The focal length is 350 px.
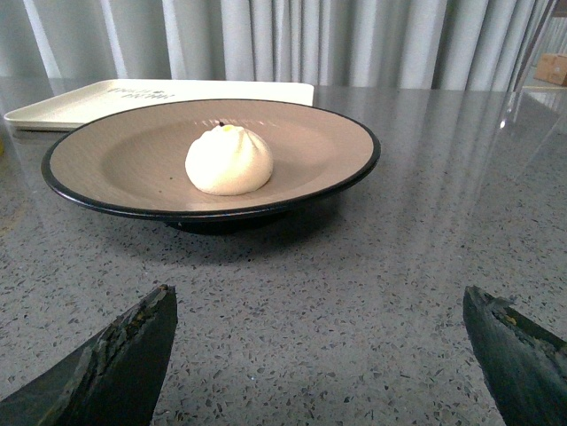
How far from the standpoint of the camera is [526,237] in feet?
0.762

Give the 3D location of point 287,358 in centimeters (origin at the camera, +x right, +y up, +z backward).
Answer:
(0.2, -6.0, -15.1)

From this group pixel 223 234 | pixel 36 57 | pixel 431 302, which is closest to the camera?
pixel 431 302

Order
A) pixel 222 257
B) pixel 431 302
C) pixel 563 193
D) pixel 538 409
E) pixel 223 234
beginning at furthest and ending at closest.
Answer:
pixel 563 193, pixel 223 234, pixel 222 257, pixel 431 302, pixel 538 409

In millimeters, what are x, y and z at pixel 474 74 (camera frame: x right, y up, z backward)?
(358, 267, -656)

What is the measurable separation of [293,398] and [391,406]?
3.7 centimetres

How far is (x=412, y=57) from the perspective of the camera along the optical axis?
0.657m

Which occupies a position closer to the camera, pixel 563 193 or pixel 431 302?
pixel 431 302

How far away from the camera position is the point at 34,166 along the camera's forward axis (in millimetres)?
336

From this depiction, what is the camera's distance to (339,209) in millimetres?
265

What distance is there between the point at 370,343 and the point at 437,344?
1.17 inches

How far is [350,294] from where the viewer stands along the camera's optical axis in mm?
184

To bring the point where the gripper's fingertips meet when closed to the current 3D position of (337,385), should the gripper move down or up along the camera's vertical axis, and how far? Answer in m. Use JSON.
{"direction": "down", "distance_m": 0.044}

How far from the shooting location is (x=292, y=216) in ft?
0.833

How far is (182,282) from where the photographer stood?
0.193 metres

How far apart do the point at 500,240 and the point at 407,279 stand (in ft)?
0.267

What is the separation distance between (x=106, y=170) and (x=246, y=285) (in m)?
0.129

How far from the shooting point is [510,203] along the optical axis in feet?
0.895

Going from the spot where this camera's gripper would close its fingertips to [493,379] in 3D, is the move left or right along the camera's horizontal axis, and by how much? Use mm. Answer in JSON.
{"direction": "right", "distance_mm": 45}

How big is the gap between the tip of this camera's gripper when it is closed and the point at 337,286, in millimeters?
93

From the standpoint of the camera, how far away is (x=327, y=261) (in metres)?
0.209

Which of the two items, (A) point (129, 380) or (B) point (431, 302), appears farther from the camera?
(B) point (431, 302)

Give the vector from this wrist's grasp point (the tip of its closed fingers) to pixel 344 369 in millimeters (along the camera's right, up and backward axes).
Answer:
(17, -41, -45)

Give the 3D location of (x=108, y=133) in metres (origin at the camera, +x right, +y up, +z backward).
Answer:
(-0.137, 0.065, -0.274)

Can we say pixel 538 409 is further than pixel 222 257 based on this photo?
No

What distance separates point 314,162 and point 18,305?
205mm

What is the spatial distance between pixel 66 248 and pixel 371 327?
18.9 cm
